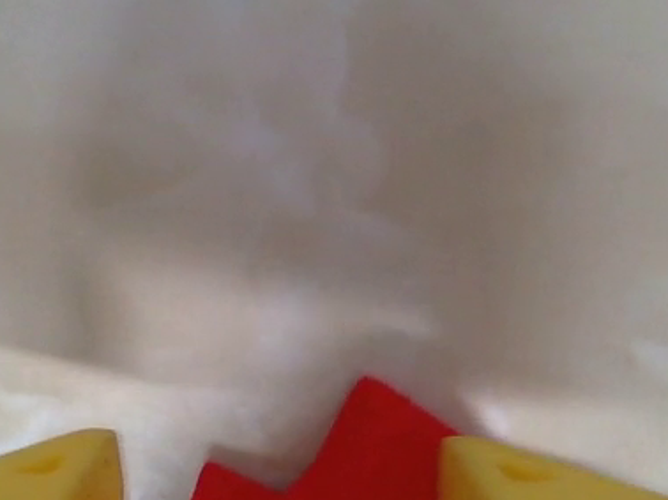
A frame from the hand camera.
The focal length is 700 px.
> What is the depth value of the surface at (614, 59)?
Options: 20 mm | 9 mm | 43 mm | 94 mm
94 mm
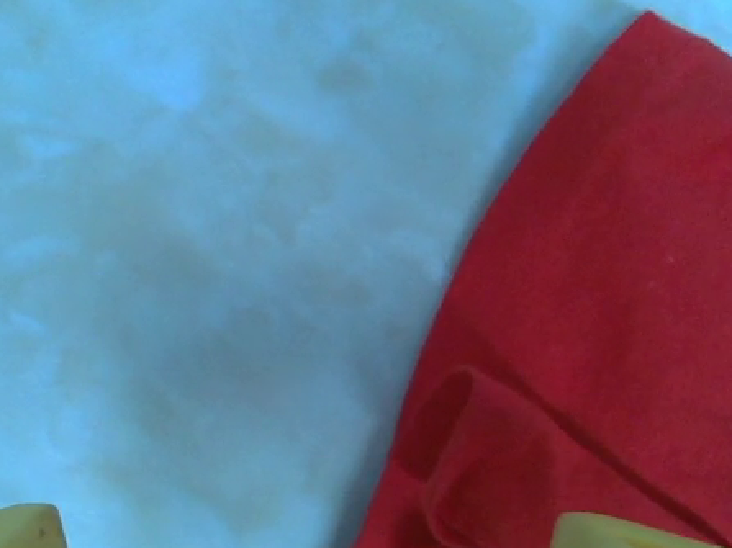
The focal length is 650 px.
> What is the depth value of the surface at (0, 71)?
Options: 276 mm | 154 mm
154 mm
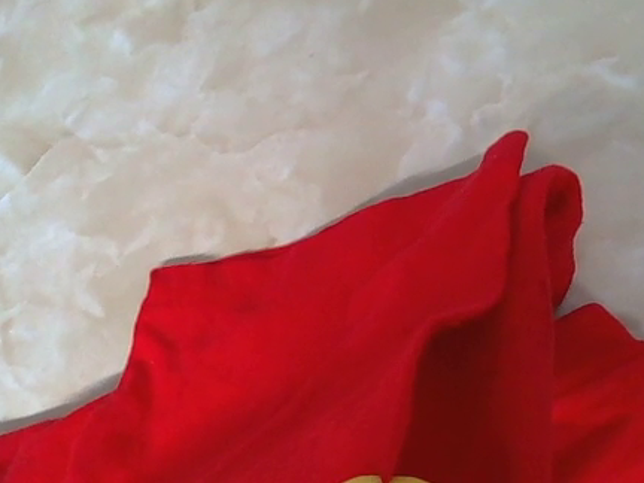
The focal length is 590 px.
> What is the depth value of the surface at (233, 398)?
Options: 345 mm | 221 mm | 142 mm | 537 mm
221 mm
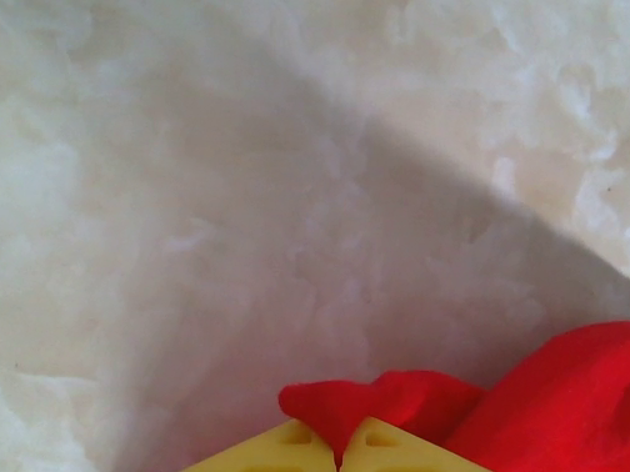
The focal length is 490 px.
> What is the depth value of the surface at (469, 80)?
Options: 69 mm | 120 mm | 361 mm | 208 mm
208 mm
